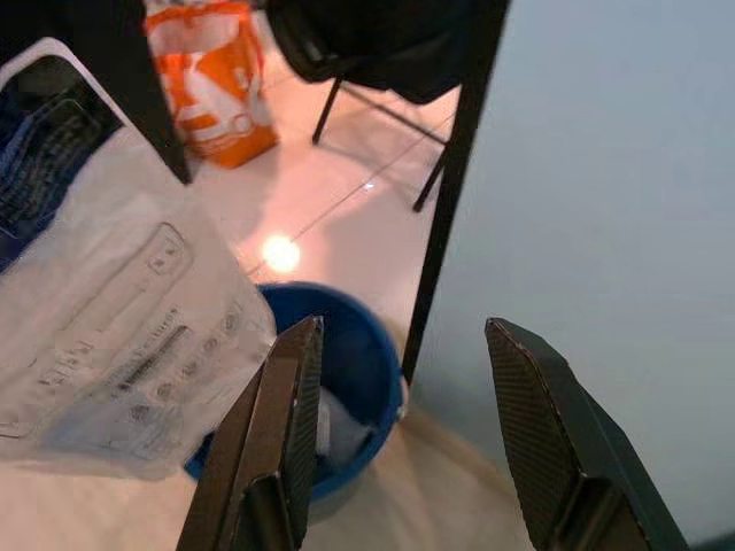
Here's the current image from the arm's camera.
Give the depth of the orange bag at (213, 69) relative to the camera. A rough figure will do. Use a full sentence.
The image puts the orange bag at (213, 69) at a depth of 107 centimetres.
If I'm looking through this camera, how far away is point (577, 234)? A rough figure will do. Use a full sentence.
Point (577, 234) appears at a camera distance of 40 centimetres.
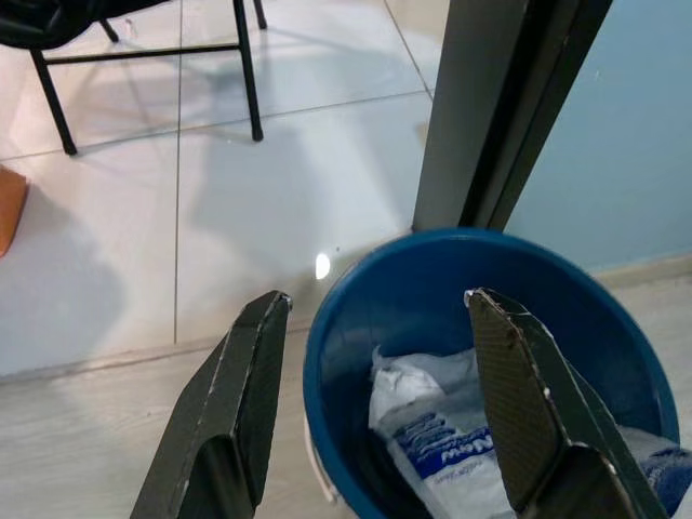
Give the depth of the bag at (433, 433) relative to the camera. A rough figure will do. Use a full sentence.
The image puts the bag at (433, 433) at a depth of 48 centimetres.
If I'm looking through this camera, how far away is point (368, 171)? A rough figure will do. Use a full sentence.
Point (368, 171) appears at a camera distance of 90 centimetres.
